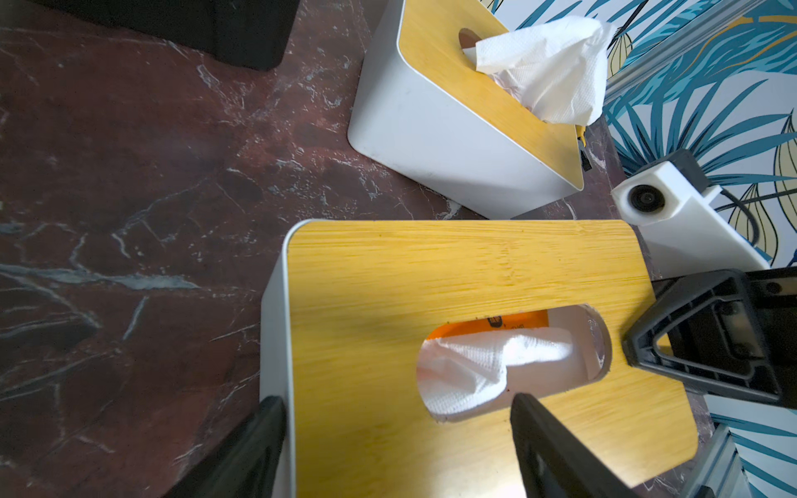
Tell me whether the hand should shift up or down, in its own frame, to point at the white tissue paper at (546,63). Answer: Up.
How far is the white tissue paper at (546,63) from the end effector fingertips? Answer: 23.9 centimetres.
